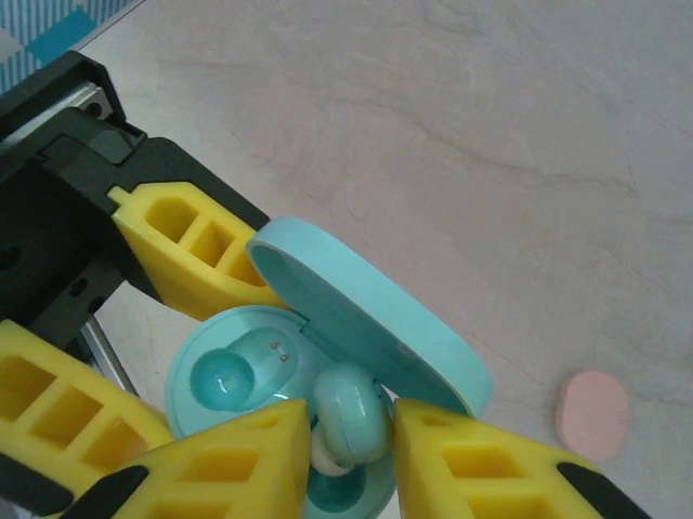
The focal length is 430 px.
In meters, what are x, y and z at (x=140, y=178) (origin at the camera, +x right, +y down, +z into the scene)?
(-0.049, -0.020, 0.102)

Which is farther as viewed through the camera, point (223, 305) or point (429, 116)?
point (429, 116)

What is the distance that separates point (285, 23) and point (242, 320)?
452 mm

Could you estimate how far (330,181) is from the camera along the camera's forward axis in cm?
39.8

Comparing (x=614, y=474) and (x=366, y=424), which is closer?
(x=366, y=424)

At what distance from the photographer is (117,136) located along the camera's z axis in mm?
103

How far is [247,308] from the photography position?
10.4 cm

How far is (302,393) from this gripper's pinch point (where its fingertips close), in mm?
13

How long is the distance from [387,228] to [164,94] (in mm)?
291

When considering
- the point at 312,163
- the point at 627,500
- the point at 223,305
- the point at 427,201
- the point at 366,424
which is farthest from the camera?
the point at 312,163

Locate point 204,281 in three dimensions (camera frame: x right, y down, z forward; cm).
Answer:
(-3.4, 0.5, 10.4)

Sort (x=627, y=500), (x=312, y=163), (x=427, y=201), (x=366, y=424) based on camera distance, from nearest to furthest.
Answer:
1. (x=627, y=500)
2. (x=366, y=424)
3. (x=427, y=201)
4. (x=312, y=163)

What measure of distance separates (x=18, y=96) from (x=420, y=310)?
109mm

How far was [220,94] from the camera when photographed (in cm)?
44.7

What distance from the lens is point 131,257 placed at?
11.6 centimetres

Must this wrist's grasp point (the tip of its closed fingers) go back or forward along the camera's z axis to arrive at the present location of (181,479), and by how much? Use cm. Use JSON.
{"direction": "back", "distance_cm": 3.1}

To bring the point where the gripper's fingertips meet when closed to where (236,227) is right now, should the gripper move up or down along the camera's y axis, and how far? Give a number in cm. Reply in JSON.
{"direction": "up", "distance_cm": 4.4}

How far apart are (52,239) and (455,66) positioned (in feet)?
1.30

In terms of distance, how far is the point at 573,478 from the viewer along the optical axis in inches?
2.31

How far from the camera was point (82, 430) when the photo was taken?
0.08 meters

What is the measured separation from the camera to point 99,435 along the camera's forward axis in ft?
0.28

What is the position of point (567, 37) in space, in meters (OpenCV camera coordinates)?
(0.215, -0.213, 0.400)

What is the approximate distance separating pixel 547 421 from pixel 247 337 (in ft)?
0.96

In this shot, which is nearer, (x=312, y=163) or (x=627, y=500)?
(x=627, y=500)

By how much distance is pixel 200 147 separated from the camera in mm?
432

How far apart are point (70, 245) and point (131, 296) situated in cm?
29.9

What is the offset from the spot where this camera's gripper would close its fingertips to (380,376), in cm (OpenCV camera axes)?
(0.8, -0.7, 1.0)
